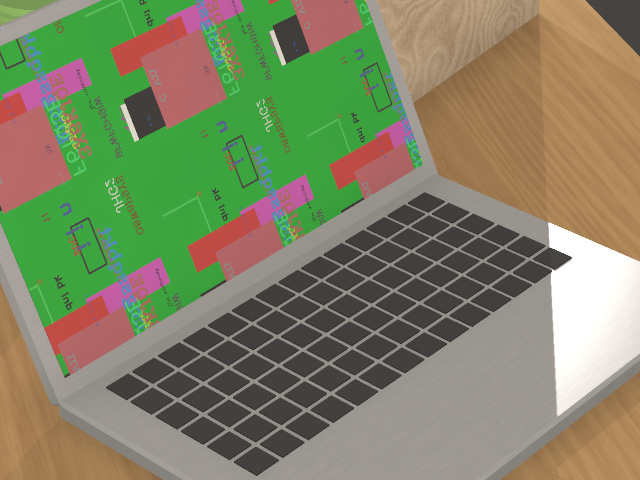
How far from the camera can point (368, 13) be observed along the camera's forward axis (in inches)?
47.53

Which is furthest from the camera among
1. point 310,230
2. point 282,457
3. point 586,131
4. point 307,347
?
point 586,131

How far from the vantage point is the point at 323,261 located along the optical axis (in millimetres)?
1154

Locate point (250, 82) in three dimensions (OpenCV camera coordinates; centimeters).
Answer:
(-4.0, -9.0, 114.4)

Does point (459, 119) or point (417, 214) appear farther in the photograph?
point (459, 119)

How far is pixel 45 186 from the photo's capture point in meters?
1.048

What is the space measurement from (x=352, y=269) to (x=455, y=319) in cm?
7.7

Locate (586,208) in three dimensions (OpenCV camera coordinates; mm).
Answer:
(164, -19, 1223)

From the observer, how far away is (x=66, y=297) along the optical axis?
1.053 metres

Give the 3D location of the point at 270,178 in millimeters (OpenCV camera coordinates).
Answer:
(-29, -36, 1150)

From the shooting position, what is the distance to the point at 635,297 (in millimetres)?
1119

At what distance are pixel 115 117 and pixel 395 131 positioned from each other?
0.208m

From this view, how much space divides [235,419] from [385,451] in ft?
0.267

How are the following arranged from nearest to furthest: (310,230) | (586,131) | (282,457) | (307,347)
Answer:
(282,457), (307,347), (310,230), (586,131)

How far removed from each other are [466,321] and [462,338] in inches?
0.59

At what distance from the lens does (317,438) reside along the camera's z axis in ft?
3.336

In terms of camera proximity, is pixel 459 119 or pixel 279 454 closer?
pixel 279 454

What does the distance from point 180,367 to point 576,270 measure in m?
0.239

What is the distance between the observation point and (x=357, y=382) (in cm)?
105.5

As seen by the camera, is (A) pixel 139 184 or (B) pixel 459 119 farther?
(B) pixel 459 119

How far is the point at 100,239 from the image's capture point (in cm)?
107.0

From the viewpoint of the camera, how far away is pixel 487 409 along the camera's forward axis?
1.035m

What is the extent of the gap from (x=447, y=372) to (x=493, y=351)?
3.2 centimetres
